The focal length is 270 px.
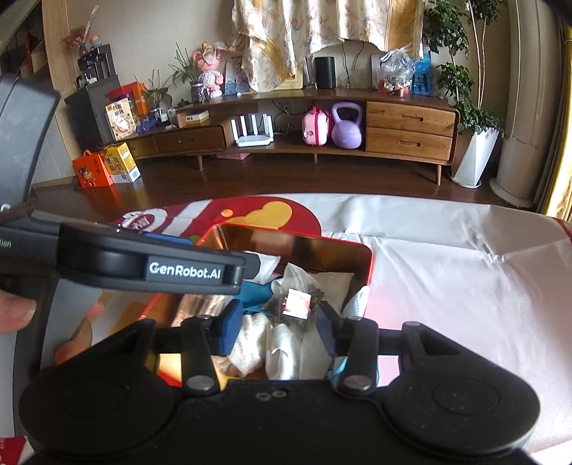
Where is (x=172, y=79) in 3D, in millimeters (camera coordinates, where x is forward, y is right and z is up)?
(1643, -835, 1266)

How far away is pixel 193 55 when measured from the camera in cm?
145.9

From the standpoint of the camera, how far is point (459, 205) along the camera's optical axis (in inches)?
15.02

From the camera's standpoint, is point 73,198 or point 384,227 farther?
point 73,198

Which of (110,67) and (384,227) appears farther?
(110,67)

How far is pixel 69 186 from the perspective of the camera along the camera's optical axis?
84.01 inches

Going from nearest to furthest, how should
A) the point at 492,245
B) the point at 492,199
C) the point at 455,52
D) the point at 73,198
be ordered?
1. the point at 492,245
2. the point at 455,52
3. the point at 492,199
4. the point at 73,198

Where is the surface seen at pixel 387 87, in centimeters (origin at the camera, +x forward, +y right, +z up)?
(119.3, 58.4, 85.6)

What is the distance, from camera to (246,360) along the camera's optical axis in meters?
0.194

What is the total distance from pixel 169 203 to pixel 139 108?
1040 millimetres

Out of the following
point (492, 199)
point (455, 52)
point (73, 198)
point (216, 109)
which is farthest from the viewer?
point (73, 198)

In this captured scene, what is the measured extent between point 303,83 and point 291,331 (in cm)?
166.9

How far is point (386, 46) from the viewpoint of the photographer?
110.4 centimetres

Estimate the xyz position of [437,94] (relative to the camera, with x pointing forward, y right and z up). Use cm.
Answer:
(123.2, 95.6, 91.4)

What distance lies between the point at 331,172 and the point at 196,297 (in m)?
1.425

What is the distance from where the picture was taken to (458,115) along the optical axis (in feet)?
3.415

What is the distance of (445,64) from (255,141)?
130.9cm

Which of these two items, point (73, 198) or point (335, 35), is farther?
point (73, 198)

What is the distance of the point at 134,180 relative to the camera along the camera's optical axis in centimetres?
185.0

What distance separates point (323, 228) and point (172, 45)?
200.0 centimetres

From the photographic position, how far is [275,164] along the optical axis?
169.5cm

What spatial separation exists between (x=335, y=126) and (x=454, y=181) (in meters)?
0.807

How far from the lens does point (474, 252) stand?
298 mm
